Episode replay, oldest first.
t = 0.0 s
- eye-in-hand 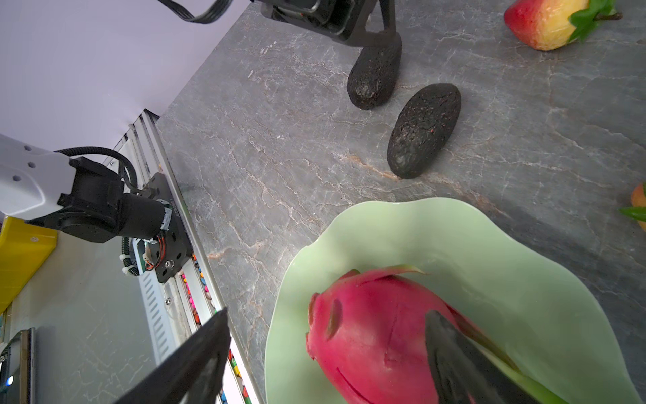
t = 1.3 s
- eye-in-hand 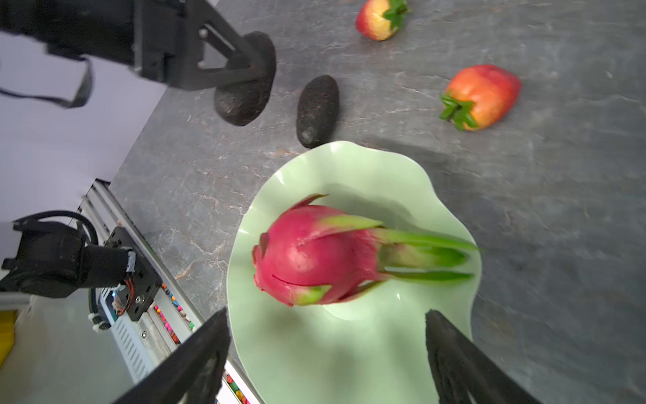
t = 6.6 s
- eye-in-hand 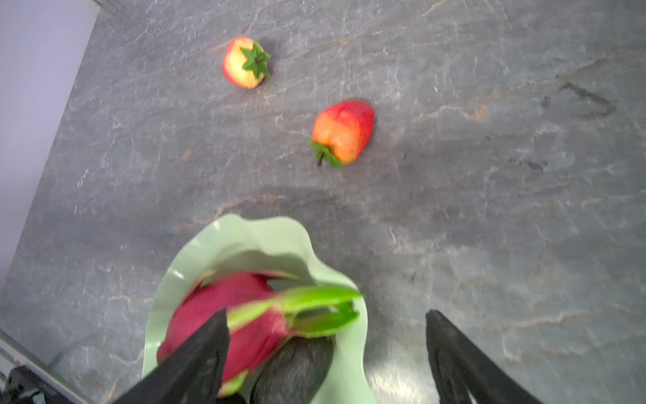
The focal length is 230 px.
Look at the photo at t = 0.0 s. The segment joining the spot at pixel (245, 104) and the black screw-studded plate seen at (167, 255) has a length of 27 cm.
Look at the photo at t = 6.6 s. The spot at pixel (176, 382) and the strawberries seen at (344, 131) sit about 19 cm from each other.
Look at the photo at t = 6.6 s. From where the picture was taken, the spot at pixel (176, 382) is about 7 cm away.
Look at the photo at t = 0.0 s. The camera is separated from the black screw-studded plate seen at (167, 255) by 36 cm.
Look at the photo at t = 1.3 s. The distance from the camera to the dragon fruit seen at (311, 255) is 18 cm.
